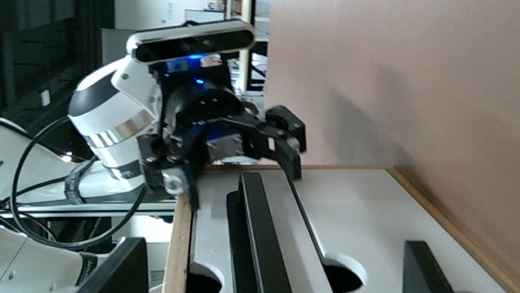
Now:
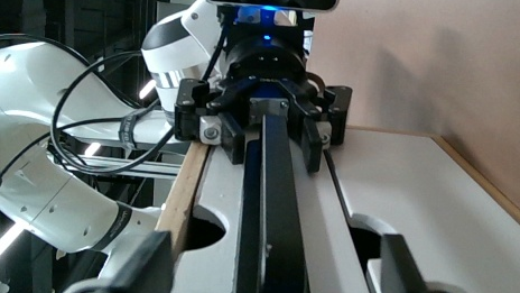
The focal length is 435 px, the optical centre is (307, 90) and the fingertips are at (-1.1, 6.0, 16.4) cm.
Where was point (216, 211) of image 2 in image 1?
[210, 266]
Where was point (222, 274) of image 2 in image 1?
out of view
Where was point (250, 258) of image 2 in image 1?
out of view
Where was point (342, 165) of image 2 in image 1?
[308, 205]
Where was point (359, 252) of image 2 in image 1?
[333, 287]
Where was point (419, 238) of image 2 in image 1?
[382, 269]
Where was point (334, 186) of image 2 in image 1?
[305, 228]
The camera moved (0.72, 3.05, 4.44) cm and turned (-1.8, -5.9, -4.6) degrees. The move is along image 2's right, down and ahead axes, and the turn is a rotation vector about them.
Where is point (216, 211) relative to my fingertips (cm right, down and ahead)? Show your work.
Match in image 1: (210, 266)
Lens distortion: small
With the camera's turn undone = (210, 266) rotated by (1.8, 5.9, 4.6) degrees = (244, 241)
Parallax in y = 241 - 211 = 30 px
Pixels from centre = 241 - 90 = 151 px
Depth = (focal length · move down - pixels from centre · move ahead) / parallax = (435 · 3.05 - 151 · 4.44) / 30 = (1326.75 - 670.44) / 30 = 656.31 / 30 = 21.9 cm
Right of the camera = (x - centre x) · depth / focal length = (216 - 307) · 21.9 / 435 = -4.6 cm
Down from the camera = (y - centre y) · depth / focal length = (211 - 90) · 21.9 / 435 = 6.1 cm
Offset = (right, down, depth) - fingertips = (-4.6, 6.1, 21.9) - (-1.1, 6.0, 16.4) = (-3.5, 0.1, 5.5) cm
If I closed now, would that point be between the fingertips? no
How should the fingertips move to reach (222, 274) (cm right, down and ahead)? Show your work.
Match in image 1: out of view, so can't triangulate
Estimated depth ≈ 16.8 cm
Right of the camera = (x - centre x) · depth / focal length = (222 - 307) · 16.8 / 435 = -3.3 cm
Down from the camera = (y - centre y) · depth / focal length = (274 - 90) · 16.8 / 435 = 7.1 cm
Offset = (right, down, depth) - fingertips = (-3.3, 7.1, 16.8) - (-1.1, 6.0, 16.4) = (-2.2, 1.1, 0.4) cm
If I closed now, would that point be between the fingertips? maybe
